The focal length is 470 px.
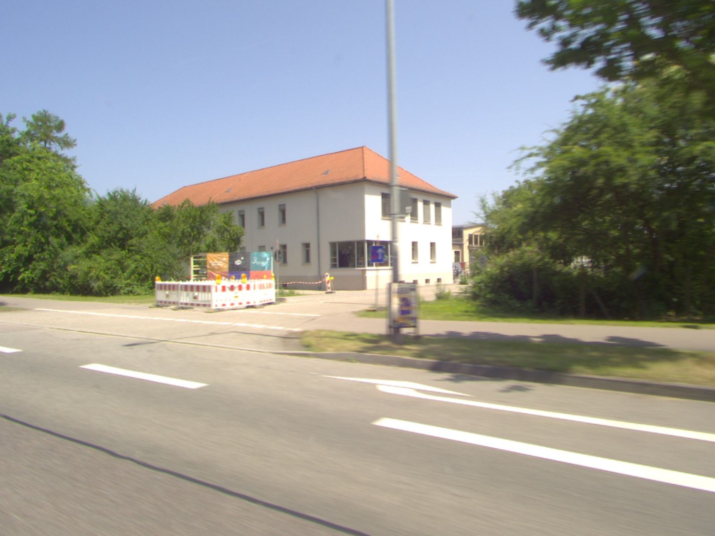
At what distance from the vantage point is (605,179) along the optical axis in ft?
40.9

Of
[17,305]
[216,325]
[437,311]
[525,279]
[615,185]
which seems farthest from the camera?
[17,305]

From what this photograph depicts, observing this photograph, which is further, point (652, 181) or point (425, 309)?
point (425, 309)

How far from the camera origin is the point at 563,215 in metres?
15.4

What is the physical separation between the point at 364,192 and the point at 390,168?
27.5 meters

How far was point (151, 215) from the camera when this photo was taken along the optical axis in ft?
110

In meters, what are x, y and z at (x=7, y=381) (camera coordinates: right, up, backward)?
(-5.03, -1.57, -7.04)

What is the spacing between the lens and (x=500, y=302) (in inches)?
736

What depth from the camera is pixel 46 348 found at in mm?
10071

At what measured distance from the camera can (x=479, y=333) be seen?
435 inches

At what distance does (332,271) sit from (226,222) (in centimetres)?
911

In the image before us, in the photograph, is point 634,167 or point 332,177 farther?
point 332,177

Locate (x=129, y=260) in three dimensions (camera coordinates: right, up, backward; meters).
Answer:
(-14.47, 0.47, -30.78)

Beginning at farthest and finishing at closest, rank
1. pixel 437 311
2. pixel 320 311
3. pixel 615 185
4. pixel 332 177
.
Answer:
pixel 332 177
pixel 320 311
pixel 437 311
pixel 615 185

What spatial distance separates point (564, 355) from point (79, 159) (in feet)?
182

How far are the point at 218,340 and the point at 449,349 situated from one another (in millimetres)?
5549

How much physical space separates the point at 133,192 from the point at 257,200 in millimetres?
12437

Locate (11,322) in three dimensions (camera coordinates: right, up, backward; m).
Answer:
(-10.97, -1.69, -15.54)

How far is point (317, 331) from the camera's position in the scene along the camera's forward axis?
457 inches

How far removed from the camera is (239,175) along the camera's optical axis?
58204 mm

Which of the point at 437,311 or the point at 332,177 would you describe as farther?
the point at 332,177

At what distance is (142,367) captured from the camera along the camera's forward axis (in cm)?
792

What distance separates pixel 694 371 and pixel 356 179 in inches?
1258
